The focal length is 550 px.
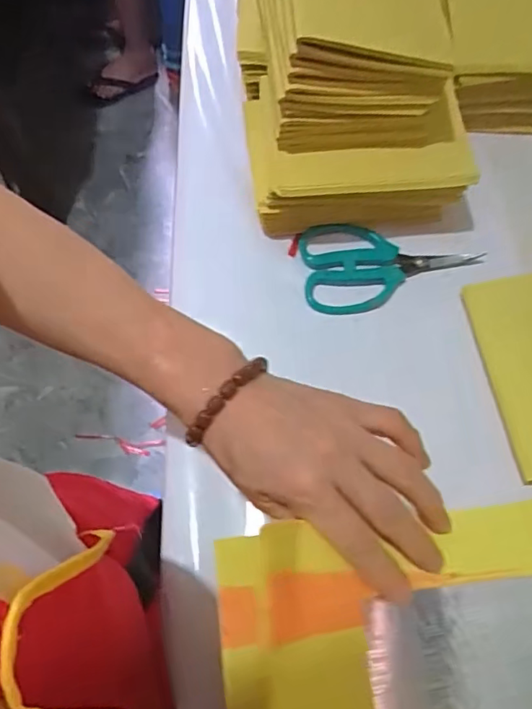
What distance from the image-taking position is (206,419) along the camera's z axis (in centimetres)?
27.8

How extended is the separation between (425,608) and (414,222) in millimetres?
332

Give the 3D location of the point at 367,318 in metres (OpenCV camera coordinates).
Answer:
(0.084, -0.030, 0.458)

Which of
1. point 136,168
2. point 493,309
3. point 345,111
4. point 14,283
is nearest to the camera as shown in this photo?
point 14,283

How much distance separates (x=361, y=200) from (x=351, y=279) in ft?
0.21

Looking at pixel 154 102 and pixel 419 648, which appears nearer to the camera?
pixel 419 648

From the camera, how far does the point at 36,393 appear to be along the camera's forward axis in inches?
53.41

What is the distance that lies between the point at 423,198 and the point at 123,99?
1.64 m

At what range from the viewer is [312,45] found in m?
0.36

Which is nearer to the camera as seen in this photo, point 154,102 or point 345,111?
point 345,111

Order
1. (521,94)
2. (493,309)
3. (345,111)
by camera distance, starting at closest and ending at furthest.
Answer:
(345,111)
(493,309)
(521,94)

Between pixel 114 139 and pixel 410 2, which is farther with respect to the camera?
pixel 114 139

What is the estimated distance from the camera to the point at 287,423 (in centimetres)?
27.3

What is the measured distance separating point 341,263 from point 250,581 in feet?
0.91

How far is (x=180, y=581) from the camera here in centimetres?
37.3

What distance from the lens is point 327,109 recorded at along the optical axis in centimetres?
40.0

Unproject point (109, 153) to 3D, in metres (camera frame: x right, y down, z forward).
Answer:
(-0.527, -0.676, 1.855)

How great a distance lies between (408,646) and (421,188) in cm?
32.4

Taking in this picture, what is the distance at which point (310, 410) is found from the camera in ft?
0.92

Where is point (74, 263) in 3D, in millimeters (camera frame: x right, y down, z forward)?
(-104, -49, 300)

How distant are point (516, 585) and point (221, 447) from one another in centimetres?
16.8

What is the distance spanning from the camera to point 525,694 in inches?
10.45

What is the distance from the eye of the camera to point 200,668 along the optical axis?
348 mm
